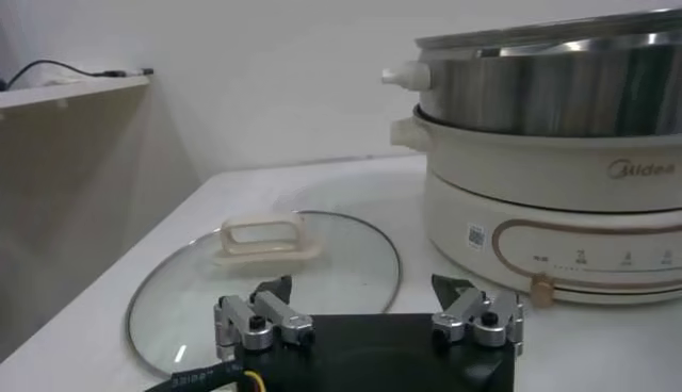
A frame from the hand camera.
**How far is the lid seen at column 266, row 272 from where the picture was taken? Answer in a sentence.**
The distance from the camera to the lid seen at column 266, row 272 is 15.3 inches.

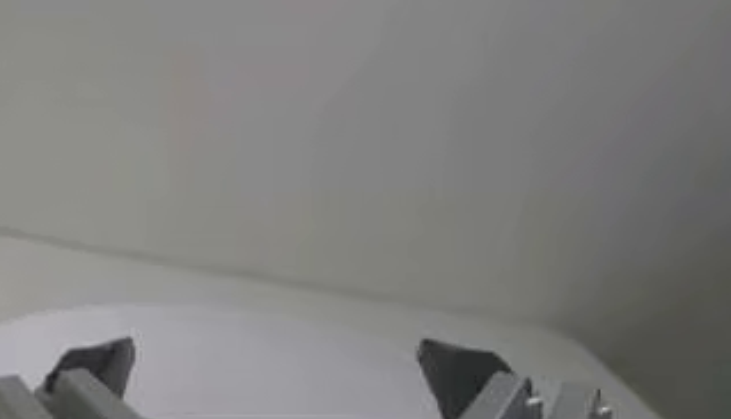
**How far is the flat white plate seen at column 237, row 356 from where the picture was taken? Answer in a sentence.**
The distance from the camera to the flat white plate seen at column 237, row 356 is 16.9 inches.

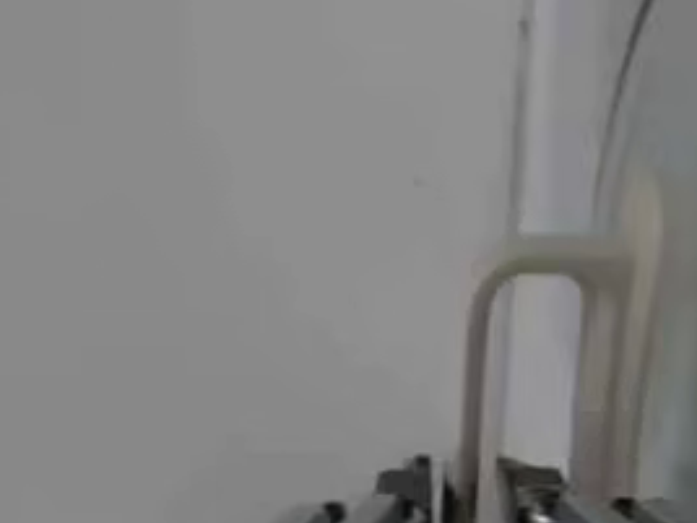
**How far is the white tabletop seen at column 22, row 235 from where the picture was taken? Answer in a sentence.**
The distance from the camera to the white tabletop seen at column 22, row 235 is 24.0 inches.

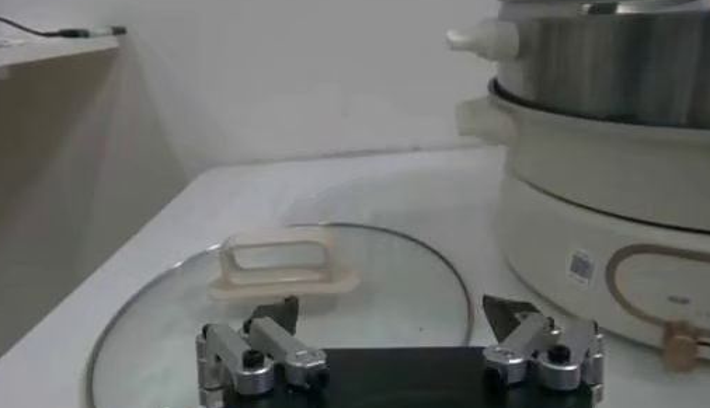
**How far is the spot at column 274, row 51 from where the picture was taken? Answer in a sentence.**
The distance from the camera to the spot at column 274, row 51 is 26.3 inches.

